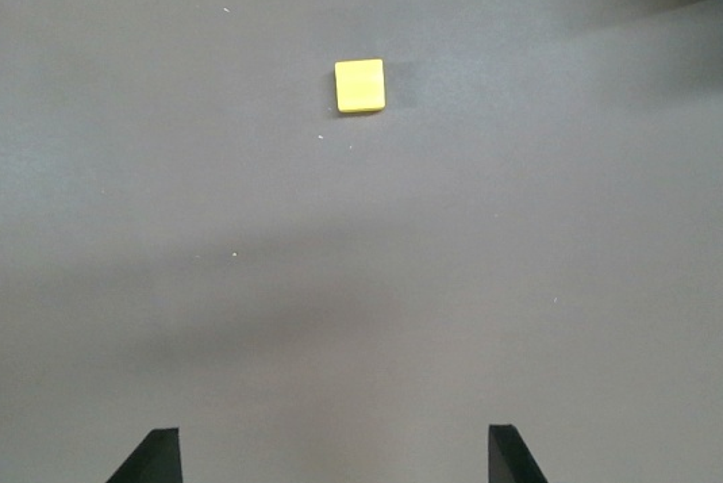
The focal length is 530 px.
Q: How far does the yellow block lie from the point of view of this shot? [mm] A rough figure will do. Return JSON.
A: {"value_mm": 543}
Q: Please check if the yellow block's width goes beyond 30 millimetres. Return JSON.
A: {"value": true}
